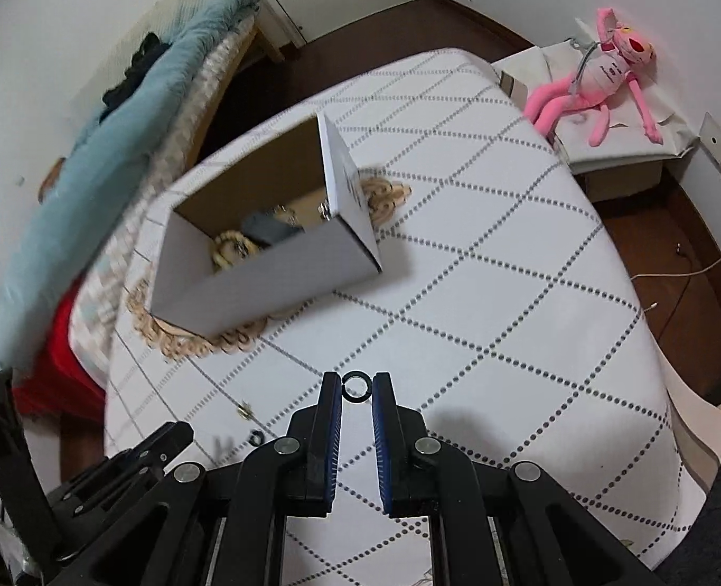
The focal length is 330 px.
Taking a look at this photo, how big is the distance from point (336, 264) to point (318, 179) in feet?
0.387

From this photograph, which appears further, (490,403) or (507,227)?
(507,227)

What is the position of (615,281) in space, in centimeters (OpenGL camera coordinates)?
(16.0, 0.8, -15.8)

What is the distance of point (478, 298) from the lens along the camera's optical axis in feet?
0.646

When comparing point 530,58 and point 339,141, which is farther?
point 530,58

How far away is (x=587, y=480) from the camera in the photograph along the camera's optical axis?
0.125 metres

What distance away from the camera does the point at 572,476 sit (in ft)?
0.427

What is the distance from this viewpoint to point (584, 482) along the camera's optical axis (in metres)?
0.125

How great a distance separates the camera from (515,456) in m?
0.150

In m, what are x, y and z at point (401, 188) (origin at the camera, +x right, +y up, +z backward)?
(0.034, 0.086, -0.258)

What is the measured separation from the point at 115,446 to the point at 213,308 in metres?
0.273

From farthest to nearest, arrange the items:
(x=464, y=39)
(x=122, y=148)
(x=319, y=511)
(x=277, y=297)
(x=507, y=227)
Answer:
(x=464, y=39) > (x=122, y=148) > (x=277, y=297) > (x=507, y=227) > (x=319, y=511)

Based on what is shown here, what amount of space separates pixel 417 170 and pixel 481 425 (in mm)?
203

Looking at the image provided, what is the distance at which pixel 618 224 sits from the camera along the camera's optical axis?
1.830 feet

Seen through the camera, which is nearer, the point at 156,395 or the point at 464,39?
the point at 156,395

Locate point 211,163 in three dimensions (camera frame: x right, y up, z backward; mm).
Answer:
(-231, 203, -440)

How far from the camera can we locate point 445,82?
0.979ft

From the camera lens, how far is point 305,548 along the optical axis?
0.558 feet

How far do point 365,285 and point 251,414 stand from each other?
0.435 feet

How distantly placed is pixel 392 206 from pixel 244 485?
0.231 meters

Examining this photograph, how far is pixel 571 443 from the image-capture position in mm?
138

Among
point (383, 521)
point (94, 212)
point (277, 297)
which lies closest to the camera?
point (383, 521)

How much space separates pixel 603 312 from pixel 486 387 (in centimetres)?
8.7
